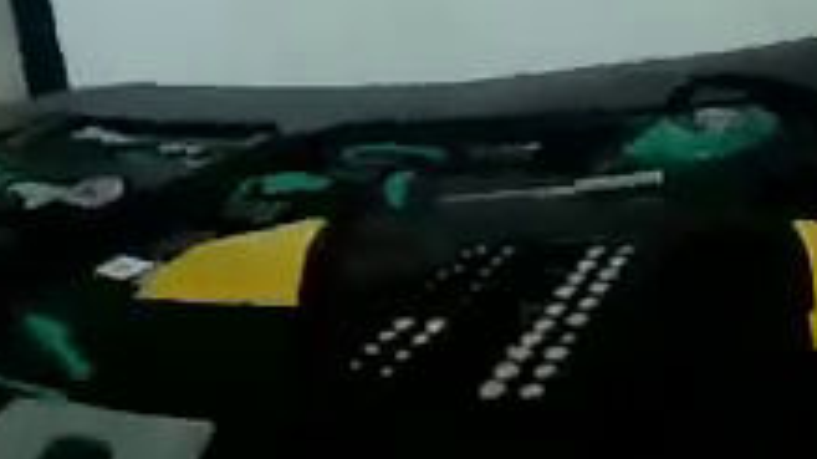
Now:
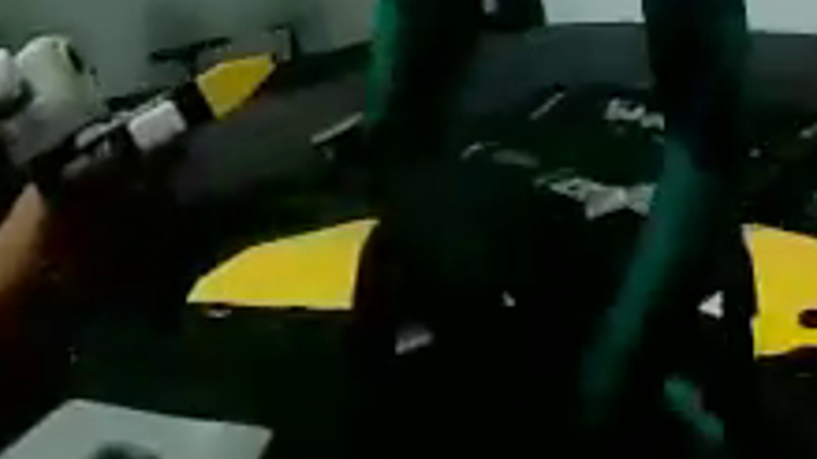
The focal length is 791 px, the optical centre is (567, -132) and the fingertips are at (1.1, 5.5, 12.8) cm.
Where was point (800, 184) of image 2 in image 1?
[229, 177]
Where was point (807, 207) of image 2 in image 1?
[232, 195]
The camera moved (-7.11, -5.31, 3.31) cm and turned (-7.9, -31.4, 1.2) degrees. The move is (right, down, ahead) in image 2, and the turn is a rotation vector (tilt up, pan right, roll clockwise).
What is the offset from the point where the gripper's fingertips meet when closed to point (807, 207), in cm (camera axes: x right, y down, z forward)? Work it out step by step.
In image 1: (232, 195)
Lens distortion: large, but it has little effect on this depth
With the camera's turn undone = (232, 195) rotated by (7.9, 31.4, -1.2) degrees = (694, 56)
Parallax in y = 56 - 207 = -151 px
Pixels from centre = 56 - (-132) = 188 px
Depth = (focal length × move down - pixels from centre × move ahead) / parallax = (791 × (-5.31) - 188 × 3.31) / (-151) = (-4200.21 - 622.28) / (-151) = -4822.49 / (-151) = 31.9 cm
Right of the camera ≈ 10.7 cm
Down from the camera ≈ 15.2 cm
Offset = (right, down, depth) - fingertips = (10.7, 15.2, 31.9) - (1.1, 5.5, 12.8) = (9.6, 9.7, 19.1) cm
Would the fingertips close on that exact spot? no
